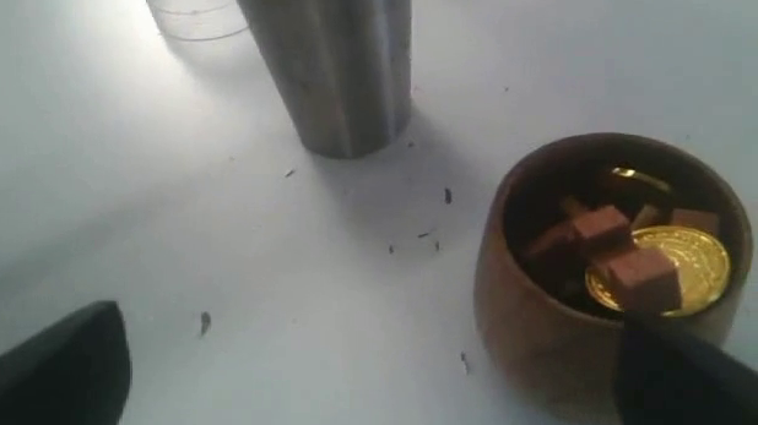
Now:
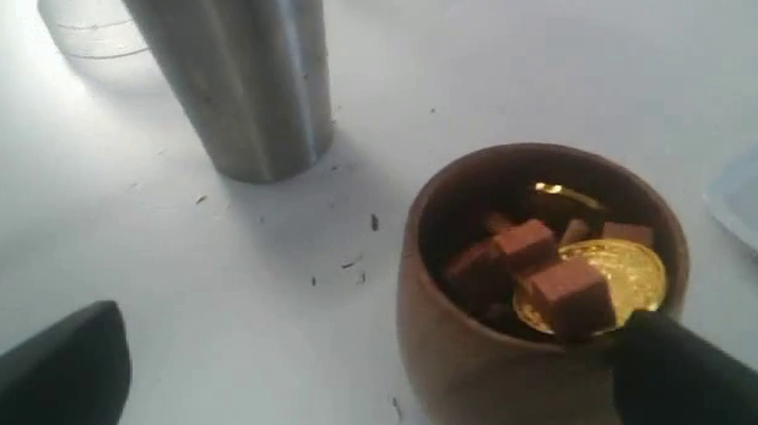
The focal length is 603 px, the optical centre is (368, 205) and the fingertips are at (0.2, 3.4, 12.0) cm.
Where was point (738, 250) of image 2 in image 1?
out of view
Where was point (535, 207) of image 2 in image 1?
[610, 190]
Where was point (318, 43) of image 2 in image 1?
[406, 31]
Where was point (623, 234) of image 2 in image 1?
[691, 221]
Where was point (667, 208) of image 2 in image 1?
[734, 197]
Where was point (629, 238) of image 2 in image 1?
[697, 225]
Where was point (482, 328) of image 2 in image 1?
[561, 306]
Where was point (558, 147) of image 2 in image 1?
[636, 137]
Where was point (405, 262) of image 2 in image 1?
[487, 242]
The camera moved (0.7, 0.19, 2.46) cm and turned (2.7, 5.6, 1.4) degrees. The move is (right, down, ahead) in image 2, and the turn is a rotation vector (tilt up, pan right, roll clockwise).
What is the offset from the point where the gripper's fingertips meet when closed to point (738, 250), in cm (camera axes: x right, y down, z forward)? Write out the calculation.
Same point in image 1: out of view, so can't triangulate
Depth by eye ≈ 22.6 cm
Right of the camera ≈ 13.7 cm
Down from the camera ≈ 1.7 cm
Offset = (right, down, depth) − fingertips = (13.7, 1.7, 22.6) − (0.2, 3.4, 12.0) = (13.5, -1.7, 10.6) cm
Would closing now pinch that exact spot? no
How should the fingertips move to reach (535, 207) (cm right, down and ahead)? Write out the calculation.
Same point in image 1: (610, 190)
Lens distortion: small
Corrected for the turn = (610, 190) rotated by (-2.7, -5.6, -1.4) degrees = (544, 213)
Disparity in x = 544 − 535 = 9 px, too small to triangulate
Depth by eye ≈ 17.1 cm
Right of the camera = (x − centre x) × depth ÷ focal length = (535 − 368) × 17.1 ÷ 603 = 4.7 cm
Down from the camera = (y − centre y) × depth ÷ focal length = (207 − 205) × 17.1 ÷ 603 = 0.1 cm
Offset = (right, down, depth) − fingertips = (4.7, 0.1, 17.1) − (0.2, 3.4, 12.0) = (4.5, -3.3, 5.1) cm
Would closing now pinch that exact spot? no
